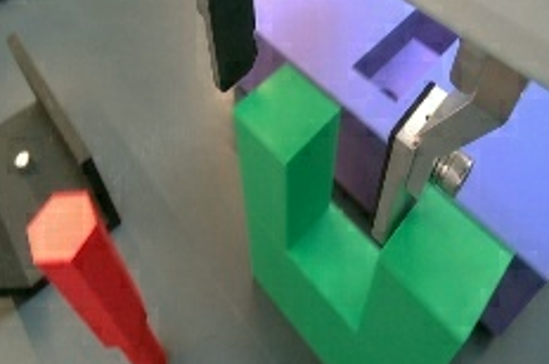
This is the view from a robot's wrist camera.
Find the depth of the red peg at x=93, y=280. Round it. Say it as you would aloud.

thirteen centimetres

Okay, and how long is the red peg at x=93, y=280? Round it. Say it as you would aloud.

seven centimetres

